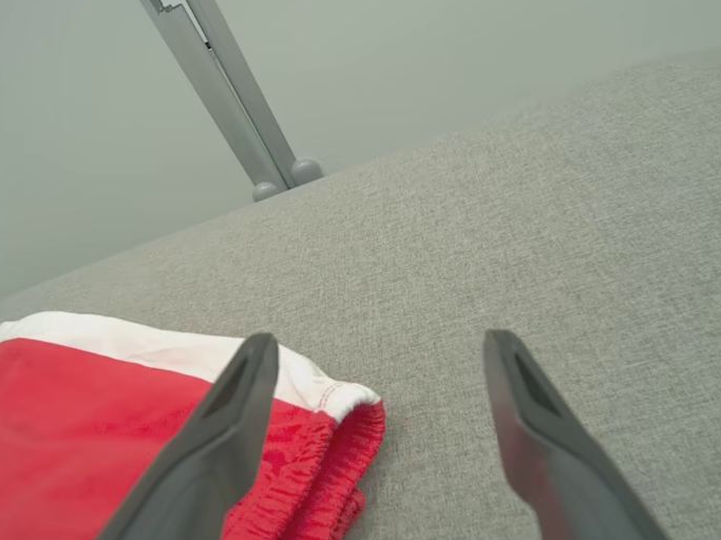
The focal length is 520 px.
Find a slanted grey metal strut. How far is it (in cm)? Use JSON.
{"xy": [214, 66], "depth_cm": 59.7}
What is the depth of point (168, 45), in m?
0.573
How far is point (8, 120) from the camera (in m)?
0.612
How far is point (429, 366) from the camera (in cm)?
20.5
